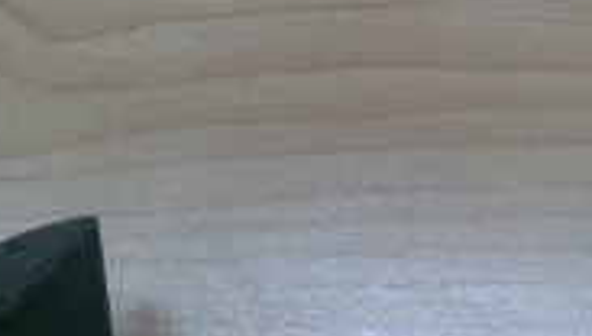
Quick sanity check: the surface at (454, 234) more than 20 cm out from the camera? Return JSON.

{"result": false}

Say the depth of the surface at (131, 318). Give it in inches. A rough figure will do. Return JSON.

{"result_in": 4}

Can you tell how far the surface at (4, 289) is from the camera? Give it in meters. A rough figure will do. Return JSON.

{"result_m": 0.07}

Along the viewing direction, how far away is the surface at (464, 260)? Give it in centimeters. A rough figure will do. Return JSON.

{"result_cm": 11}

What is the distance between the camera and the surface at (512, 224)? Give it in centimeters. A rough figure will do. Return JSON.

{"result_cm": 11}

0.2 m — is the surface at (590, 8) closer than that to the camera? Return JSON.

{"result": true}

